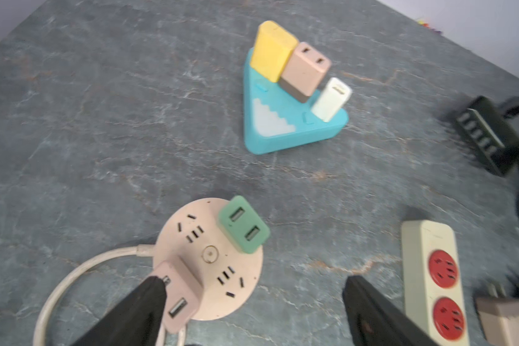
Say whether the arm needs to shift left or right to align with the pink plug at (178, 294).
Left.

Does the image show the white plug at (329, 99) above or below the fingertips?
Above.

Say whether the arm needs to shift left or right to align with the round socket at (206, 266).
Left.

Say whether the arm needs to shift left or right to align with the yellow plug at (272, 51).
Right.

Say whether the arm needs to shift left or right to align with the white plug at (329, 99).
Right.

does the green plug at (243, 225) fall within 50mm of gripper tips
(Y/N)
N.

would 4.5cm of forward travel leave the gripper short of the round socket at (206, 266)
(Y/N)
Y.

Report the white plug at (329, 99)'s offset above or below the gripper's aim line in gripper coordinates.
50mm up.

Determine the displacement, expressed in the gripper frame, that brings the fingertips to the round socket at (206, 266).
41mm left / 73mm down / 71mm forward.

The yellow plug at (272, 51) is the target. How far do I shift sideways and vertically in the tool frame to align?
24mm right / 94mm up.

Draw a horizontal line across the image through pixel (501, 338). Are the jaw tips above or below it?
Above.

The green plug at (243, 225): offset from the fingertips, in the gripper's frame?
6mm left / 21mm down / 64mm forward.

